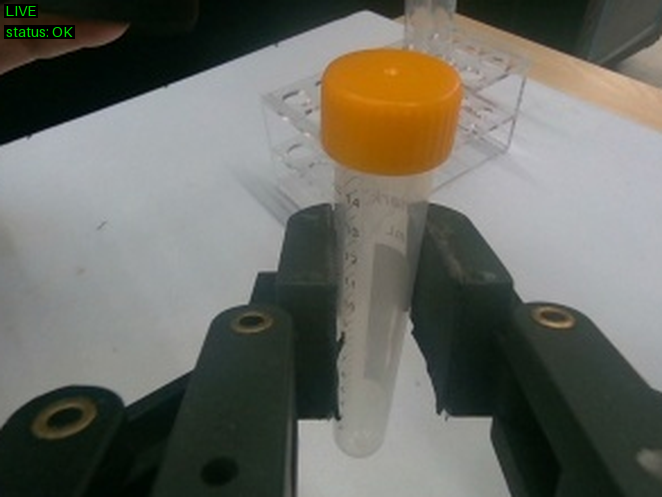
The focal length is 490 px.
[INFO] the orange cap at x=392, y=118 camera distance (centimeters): 5.8
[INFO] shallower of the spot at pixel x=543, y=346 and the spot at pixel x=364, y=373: spot at pixel x=543, y=346
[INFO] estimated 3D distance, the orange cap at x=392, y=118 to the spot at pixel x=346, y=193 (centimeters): 1.6
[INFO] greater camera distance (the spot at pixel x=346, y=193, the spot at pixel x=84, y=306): spot at pixel x=84, y=306
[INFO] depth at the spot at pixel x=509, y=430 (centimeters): 7.5
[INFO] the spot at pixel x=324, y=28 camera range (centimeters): 53.4
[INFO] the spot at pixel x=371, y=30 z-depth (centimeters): 52.4
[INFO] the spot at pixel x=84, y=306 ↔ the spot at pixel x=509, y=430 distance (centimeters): 27.2
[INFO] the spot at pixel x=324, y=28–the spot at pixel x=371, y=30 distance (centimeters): 5.2
